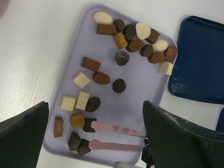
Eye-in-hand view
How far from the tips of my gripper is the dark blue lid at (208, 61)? about 36.9 centimetres
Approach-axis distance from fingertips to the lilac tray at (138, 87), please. about 13.7 centimetres
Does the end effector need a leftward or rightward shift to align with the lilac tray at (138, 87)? right
